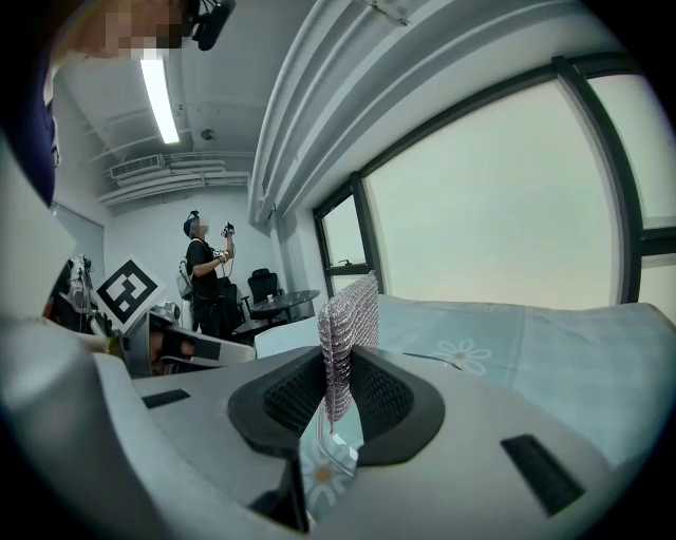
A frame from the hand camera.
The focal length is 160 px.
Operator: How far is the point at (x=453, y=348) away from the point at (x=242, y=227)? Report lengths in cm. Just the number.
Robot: 317.9
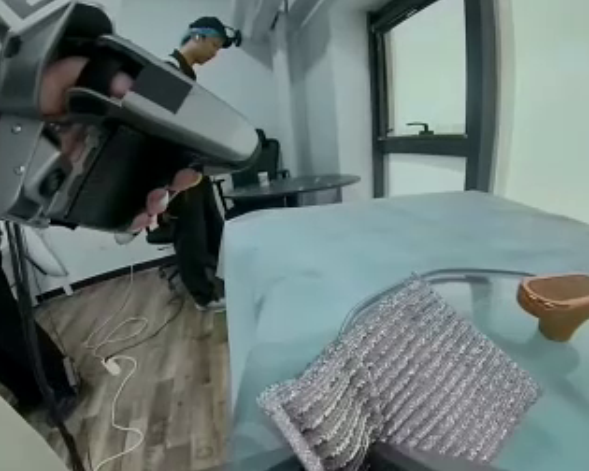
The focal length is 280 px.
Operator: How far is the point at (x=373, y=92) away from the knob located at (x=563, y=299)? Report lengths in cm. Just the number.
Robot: 205.8
